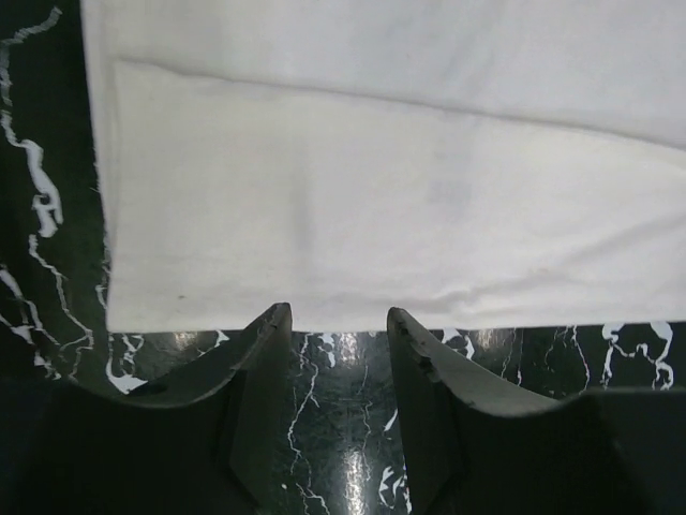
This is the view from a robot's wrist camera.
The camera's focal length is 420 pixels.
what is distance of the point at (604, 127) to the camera ~27.2 centimeters
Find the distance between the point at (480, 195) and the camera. ~26.8 centimeters
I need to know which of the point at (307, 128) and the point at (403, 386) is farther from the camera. the point at (307, 128)
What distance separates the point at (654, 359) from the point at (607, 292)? ~8.5 centimeters
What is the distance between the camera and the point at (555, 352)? ~31.3 centimeters
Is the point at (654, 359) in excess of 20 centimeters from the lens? yes
